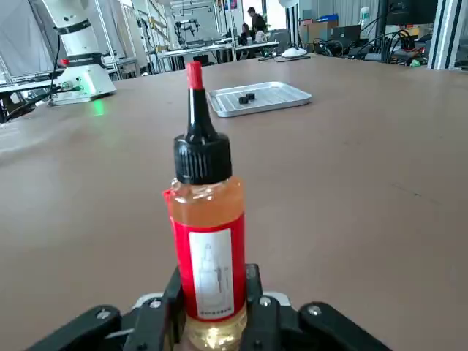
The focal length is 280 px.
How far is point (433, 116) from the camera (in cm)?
40.4
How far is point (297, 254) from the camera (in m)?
0.20
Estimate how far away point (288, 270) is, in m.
0.18
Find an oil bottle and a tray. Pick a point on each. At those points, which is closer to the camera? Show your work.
Oil bottle: pixel (205, 195), depth ≈ 10.4 cm
Tray: pixel (273, 95), depth ≈ 65.8 cm
Compare the depths: 10.4 < 65.8
Closer: oil bottle
